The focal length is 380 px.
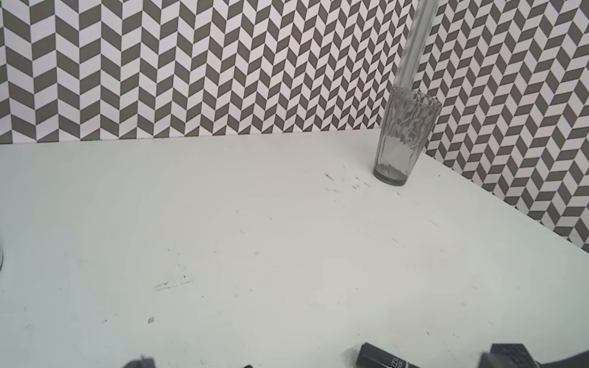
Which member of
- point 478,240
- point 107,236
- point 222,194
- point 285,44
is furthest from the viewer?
point 285,44

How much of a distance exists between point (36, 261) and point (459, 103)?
2.503 ft

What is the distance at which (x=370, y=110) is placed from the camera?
34.00 inches

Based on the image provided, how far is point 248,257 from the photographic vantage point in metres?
0.41

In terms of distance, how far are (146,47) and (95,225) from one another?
25.6cm

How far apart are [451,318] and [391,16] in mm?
590

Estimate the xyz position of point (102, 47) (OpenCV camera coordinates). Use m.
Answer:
(-0.253, -0.169, 0.494)

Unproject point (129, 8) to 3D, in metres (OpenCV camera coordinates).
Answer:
(-0.217, -0.217, 0.488)

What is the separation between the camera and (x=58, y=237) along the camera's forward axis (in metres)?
0.37

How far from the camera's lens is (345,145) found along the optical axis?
2.495ft

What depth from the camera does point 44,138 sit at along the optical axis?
505mm

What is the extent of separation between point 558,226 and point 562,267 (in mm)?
165

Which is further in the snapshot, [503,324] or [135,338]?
[503,324]

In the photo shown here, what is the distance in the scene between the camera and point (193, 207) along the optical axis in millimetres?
458

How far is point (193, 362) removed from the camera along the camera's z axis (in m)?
0.30

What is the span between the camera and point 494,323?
1.326ft

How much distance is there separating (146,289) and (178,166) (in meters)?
0.22

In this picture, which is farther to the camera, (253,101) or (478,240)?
(253,101)

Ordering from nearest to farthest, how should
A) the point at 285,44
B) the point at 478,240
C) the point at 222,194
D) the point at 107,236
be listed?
the point at 107,236
the point at 222,194
the point at 478,240
the point at 285,44

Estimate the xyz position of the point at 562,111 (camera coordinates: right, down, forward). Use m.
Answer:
(0.467, -0.121, 0.644)

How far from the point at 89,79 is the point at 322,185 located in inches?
13.96

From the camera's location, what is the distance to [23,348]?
0.28 m

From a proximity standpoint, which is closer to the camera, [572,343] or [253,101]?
[572,343]
